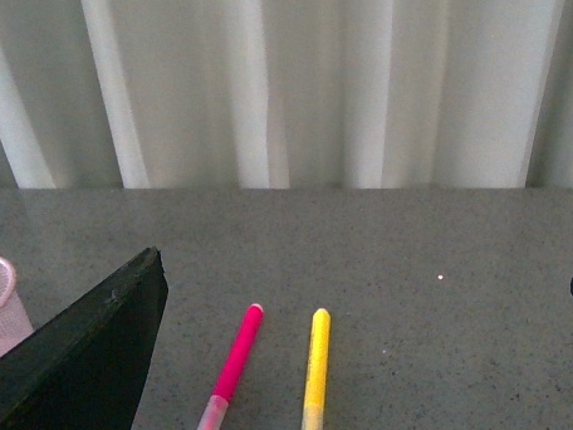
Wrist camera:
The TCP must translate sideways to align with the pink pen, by 8 cm to the left.
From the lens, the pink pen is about 39 cm away.
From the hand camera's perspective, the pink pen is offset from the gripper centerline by 28 cm down.
